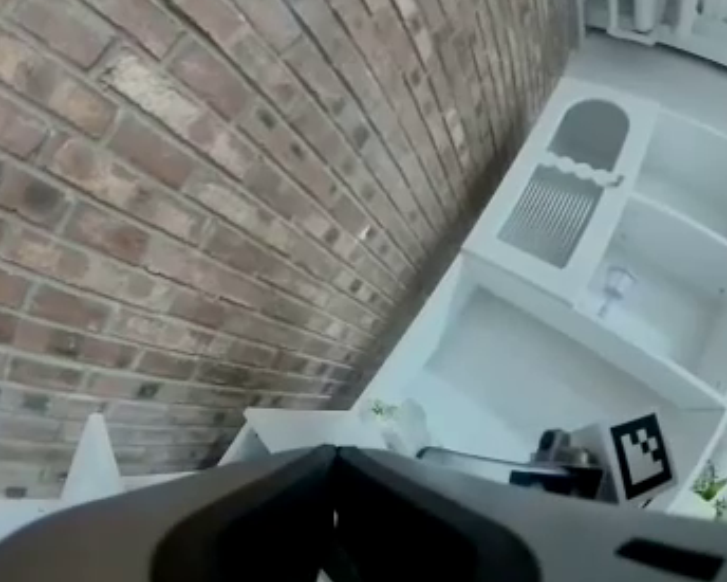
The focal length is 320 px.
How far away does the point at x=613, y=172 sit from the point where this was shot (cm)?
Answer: 66.8 centimetres
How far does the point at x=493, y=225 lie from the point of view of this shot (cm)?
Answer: 78.2 centimetres
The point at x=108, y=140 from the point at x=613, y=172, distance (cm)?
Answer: 99.4 centimetres
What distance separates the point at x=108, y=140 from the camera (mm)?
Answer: 282 millimetres
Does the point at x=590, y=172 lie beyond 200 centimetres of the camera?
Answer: no
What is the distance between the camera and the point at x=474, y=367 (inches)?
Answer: 37.8 inches
